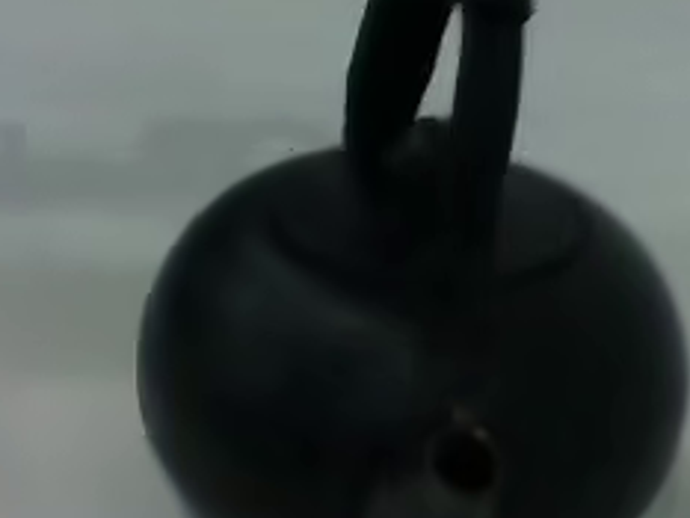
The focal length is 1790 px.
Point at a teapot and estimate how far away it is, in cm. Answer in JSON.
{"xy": [419, 365], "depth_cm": 36.8}
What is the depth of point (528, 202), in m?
0.41
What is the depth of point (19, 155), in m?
0.61
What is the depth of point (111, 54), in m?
0.69
